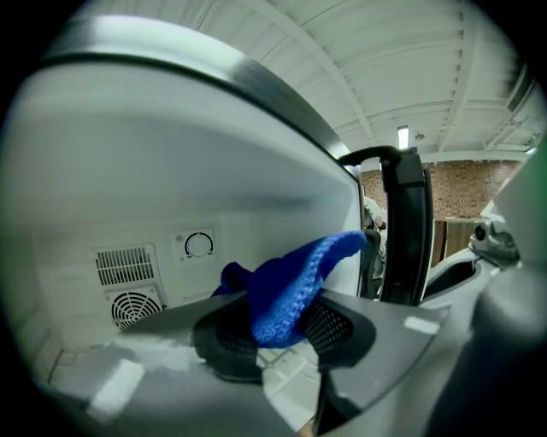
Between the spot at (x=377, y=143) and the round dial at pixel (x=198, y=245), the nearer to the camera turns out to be the round dial at pixel (x=198, y=245).
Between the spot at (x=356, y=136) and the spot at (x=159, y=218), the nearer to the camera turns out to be the spot at (x=159, y=218).
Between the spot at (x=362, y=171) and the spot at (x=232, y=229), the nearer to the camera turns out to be the spot at (x=232, y=229).
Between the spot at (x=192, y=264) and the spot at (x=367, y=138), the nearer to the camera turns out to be the spot at (x=192, y=264).
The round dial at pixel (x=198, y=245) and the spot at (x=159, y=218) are 0.074 m apart.
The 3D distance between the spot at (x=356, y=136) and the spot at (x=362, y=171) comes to 1.166 m.
